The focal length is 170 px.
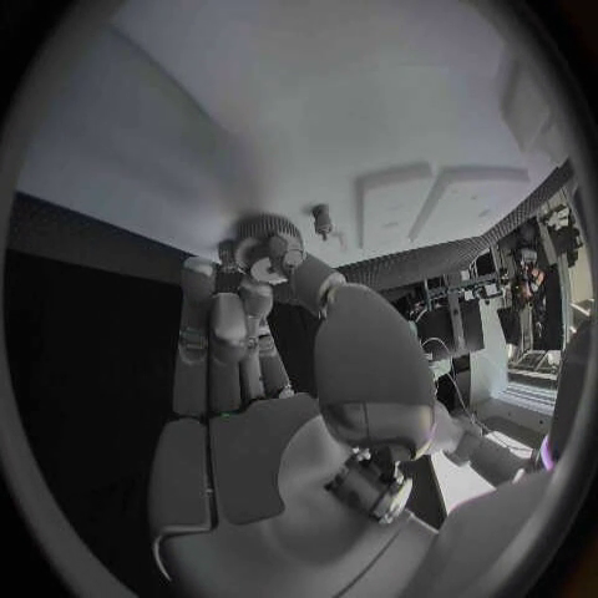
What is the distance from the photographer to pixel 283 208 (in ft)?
0.380

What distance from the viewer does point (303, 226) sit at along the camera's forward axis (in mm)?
141

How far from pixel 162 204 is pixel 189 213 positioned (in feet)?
0.067

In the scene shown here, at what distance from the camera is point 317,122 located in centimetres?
5.9

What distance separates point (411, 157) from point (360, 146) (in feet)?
0.116

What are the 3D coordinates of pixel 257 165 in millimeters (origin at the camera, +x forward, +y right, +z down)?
(78, -20, -57)

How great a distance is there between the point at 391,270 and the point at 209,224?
1.163 feet

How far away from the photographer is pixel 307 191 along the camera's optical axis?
0.334 ft

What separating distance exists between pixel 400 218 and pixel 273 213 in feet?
0.365

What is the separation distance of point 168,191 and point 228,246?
2.70 inches

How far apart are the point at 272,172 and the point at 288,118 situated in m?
0.030

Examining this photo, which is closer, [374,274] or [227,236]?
[227,236]

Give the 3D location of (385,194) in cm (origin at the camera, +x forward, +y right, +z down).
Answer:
(9.7, 6.2, -5.7)

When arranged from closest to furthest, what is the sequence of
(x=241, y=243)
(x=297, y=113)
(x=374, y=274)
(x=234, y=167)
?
1. (x=297, y=113)
2. (x=234, y=167)
3. (x=241, y=243)
4. (x=374, y=274)

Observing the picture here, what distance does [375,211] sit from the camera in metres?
0.115

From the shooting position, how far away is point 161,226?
3.95 inches

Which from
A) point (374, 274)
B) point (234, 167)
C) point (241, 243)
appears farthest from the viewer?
point (374, 274)

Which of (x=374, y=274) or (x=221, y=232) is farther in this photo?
(x=374, y=274)

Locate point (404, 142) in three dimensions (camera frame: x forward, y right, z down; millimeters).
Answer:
(64, 59, -67)

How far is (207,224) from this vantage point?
0.380ft

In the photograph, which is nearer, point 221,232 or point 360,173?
point 360,173

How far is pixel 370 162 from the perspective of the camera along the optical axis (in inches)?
3.15

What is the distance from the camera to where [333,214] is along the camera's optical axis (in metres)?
0.130
